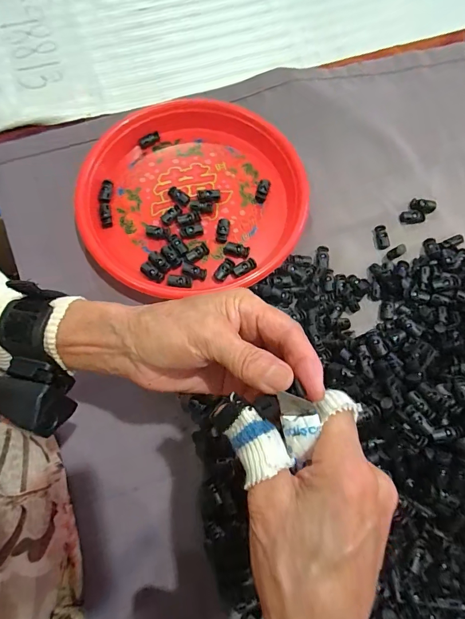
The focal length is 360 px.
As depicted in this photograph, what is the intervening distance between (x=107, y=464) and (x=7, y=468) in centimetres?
8.3

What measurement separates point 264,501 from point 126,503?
228 millimetres

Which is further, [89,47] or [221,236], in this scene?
[89,47]

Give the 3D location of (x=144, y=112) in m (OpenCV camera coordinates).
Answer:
(-0.108, -0.241, 0.447)

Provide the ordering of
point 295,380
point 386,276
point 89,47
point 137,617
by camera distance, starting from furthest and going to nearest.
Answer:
point 89,47
point 386,276
point 137,617
point 295,380

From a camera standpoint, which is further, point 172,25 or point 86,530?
point 172,25

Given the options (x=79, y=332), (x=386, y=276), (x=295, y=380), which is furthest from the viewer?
(x=386, y=276)

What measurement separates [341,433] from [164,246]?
29.8 centimetres

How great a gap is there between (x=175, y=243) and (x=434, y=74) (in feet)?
1.446

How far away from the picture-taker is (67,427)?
357 millimetres

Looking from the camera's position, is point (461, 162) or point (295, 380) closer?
point (295, 380)

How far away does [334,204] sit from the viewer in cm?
44.4

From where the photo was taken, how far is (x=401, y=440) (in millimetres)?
318

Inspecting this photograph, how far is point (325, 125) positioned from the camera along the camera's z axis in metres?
0.474

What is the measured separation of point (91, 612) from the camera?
1.034 ft

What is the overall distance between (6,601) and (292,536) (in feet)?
0.774

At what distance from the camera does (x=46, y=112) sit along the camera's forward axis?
0.470 metres

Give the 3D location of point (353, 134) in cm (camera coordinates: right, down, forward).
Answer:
(15.7, -22.6, 47.2)

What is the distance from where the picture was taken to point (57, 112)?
470 millimetres

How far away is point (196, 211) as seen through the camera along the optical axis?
0.430 meters

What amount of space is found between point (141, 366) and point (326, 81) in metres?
0.471

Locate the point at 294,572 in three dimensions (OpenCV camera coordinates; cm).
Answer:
(2.6, 11.0, 15.2)

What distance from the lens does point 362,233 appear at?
43.1 cm
